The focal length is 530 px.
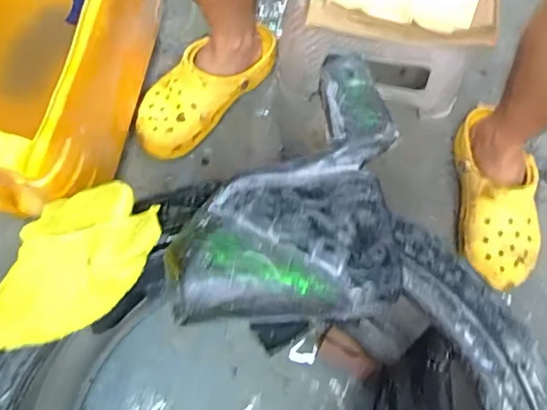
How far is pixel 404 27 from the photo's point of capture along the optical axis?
0.639m

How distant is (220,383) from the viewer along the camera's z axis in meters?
0.696

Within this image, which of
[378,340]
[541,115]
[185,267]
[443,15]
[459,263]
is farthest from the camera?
[378,340]

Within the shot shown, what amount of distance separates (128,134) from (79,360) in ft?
1.069

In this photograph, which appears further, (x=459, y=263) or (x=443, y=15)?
(x=443, y=15)

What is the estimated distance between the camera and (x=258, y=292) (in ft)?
1.496

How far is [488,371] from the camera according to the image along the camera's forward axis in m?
0.485

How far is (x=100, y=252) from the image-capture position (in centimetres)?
48.0

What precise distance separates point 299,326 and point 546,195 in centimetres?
41.4

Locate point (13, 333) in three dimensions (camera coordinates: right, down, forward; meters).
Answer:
(-0.233, 0.115, 0.474)

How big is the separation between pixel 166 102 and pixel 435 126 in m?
0.411

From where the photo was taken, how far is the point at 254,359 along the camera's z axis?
0.700 meters

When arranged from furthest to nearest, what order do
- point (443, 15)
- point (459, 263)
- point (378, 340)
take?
point (378, 340)
point (443, 15)
point (459, 263)

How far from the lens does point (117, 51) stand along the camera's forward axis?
0.694 metres

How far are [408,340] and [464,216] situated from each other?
0.188 metres

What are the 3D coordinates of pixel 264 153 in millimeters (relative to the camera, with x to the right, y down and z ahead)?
(-14, -81, 828)

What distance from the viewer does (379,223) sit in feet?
1.682

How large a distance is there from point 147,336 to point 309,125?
0.402m

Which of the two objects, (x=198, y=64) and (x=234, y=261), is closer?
(x=234, y=261)

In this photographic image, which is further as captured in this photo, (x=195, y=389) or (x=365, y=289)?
(x=195, y=389)

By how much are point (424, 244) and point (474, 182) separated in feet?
0.804

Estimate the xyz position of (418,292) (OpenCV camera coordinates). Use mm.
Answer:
(141, 85, 514)

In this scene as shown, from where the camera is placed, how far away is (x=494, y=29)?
61.9 cm
